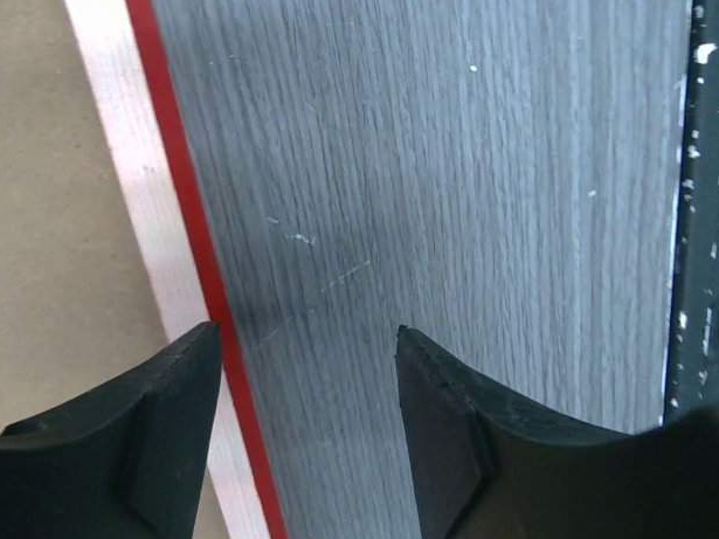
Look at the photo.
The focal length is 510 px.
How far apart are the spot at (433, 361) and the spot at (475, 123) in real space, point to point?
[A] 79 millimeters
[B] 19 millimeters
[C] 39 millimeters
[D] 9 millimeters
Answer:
[A] 79 millimeters
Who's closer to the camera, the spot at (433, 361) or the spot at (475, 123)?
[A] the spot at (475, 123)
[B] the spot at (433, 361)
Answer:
[B] the spot at (433, 361)
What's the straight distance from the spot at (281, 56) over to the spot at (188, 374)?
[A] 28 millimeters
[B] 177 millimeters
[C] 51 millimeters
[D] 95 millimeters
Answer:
[D] 95 millimeters
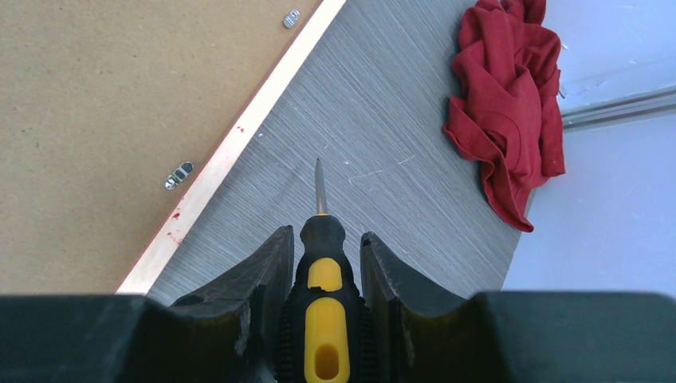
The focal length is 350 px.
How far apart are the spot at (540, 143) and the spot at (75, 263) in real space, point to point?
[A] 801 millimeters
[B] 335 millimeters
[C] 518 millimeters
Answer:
[C] 518 millimeters
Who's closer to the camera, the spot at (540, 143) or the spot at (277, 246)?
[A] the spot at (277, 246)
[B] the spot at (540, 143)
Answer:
[A] the spot at (277, 246)
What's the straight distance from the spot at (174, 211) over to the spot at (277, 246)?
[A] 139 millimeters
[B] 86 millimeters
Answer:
[A] 139 millimeters
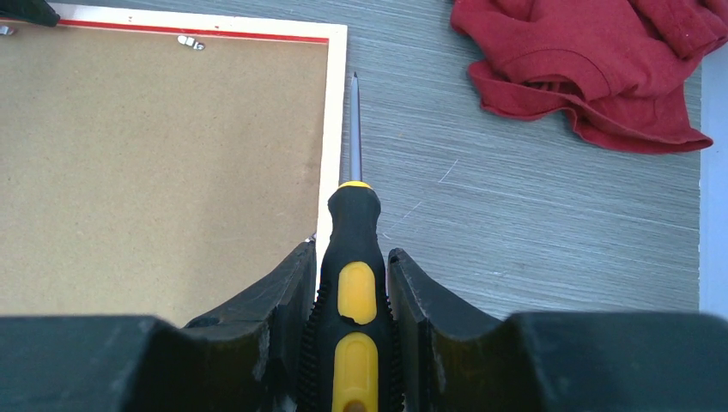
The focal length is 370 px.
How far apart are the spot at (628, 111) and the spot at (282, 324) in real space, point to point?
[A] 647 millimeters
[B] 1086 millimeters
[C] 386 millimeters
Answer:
[C] 386 millimeters
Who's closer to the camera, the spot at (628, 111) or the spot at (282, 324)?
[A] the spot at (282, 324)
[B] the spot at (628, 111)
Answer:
[A] the spot at (282, 324)
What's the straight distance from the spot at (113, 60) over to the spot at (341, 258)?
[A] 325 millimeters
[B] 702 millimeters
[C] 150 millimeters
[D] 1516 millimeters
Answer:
[A] 325 millimeters
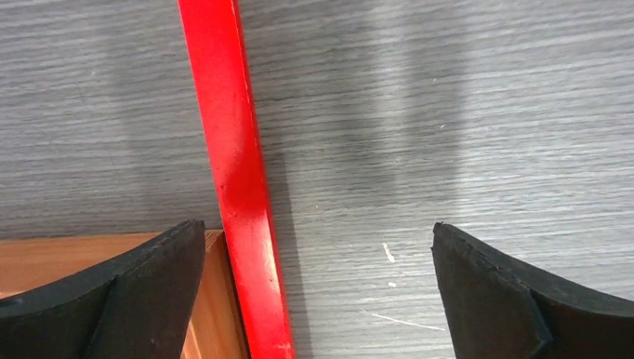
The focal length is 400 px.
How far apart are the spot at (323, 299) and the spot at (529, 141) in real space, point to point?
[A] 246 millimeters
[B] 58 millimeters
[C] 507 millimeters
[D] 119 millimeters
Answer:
[D] 119 millimeters
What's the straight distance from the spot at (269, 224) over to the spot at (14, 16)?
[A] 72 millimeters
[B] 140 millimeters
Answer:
[B] 140 millimeters
